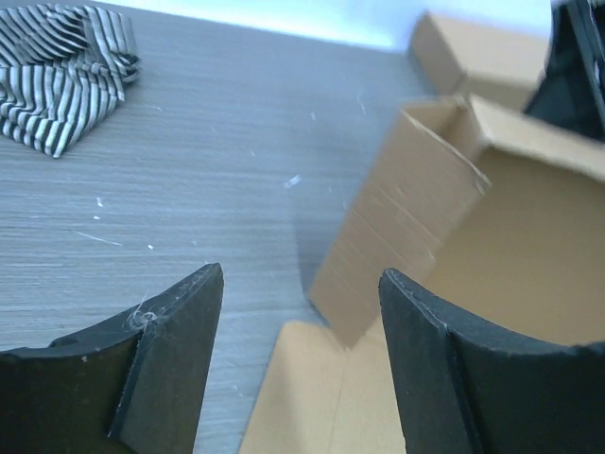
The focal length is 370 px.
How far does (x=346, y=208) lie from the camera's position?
395 mm

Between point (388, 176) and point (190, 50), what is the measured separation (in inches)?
16.28

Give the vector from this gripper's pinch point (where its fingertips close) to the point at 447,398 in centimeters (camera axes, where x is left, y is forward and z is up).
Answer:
(-3.4, -6.9, -2.0)

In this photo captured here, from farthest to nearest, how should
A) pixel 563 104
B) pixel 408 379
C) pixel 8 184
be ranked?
pixel 8 184 > pixel 563 104 > pixel 408 379

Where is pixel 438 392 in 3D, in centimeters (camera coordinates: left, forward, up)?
(-3.1, 8.5, -3.8)

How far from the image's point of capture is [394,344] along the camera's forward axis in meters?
0.12

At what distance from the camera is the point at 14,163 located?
33.5 cm

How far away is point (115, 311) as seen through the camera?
278mm

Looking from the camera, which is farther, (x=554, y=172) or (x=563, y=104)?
(x=563, y=104)

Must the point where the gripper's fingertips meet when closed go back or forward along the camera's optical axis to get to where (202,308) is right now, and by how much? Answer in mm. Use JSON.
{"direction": "back", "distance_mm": 26}

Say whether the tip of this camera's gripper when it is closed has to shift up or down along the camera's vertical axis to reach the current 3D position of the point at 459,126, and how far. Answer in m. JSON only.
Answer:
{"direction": "up", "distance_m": 0.075}

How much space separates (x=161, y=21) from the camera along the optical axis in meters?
0.53

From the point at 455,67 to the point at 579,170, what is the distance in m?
0.40

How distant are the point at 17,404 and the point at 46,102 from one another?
0.41m

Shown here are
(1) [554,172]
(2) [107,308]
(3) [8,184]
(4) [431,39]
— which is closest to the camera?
(1) [554,172]

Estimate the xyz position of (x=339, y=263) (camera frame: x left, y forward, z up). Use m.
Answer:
(-0.027, 0.271, -0.025)

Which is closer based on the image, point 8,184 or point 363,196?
point 363,196

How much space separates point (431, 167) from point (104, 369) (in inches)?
6.72

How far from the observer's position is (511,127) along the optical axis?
0.657 ft

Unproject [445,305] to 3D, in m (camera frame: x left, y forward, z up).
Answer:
(-0.039, 0.102, -0.021)

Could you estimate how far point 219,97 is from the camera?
1.498 ft

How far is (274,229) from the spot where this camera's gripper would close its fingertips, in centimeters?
21.0

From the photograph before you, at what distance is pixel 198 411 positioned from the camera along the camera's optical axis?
0.12 metres

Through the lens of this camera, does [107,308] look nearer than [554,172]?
No

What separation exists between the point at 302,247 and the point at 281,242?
2.0cm

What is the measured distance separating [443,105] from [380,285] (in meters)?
0.12

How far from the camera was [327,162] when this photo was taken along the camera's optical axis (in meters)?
0.43
